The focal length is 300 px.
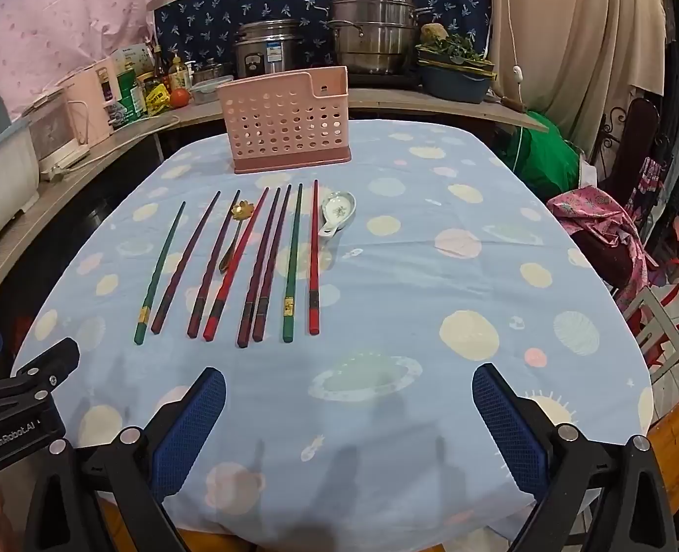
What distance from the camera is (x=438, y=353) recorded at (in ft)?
0.665

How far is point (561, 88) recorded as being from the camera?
855 mm

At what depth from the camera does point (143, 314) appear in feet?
0.789

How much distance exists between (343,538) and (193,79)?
4.612 ft

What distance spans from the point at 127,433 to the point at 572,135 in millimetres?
1581

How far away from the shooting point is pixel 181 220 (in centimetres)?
35.7

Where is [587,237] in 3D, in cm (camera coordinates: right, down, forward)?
(80.9, -13.3, 74.7)

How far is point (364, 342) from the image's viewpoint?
215 mm

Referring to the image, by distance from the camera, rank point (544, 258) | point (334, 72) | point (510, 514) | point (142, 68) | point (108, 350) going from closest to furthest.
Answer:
point (510, 514), point (108, 350), point (544, 258), point (334, 72), point (142, 68)

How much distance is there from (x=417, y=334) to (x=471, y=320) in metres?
0.047

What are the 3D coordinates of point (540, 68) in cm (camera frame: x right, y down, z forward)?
(80.5, -85.9, 81.9)

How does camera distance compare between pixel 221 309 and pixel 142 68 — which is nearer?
pixel 221 309

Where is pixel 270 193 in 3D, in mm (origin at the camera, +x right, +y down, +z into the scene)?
(-92, -109, 385)

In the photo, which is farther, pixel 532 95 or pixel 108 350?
pixel 532 95

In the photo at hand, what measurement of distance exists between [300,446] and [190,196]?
383 mm

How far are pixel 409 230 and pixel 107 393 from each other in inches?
12.71

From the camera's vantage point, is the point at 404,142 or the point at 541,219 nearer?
the point at 541,219

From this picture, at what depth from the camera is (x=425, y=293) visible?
244 millimetres

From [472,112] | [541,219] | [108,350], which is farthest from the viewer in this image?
[472,112]

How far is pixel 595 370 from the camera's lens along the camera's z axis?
0.562ft

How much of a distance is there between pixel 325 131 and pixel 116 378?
400 mm

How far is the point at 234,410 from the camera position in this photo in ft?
0.588

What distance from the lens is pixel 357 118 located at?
715 mm
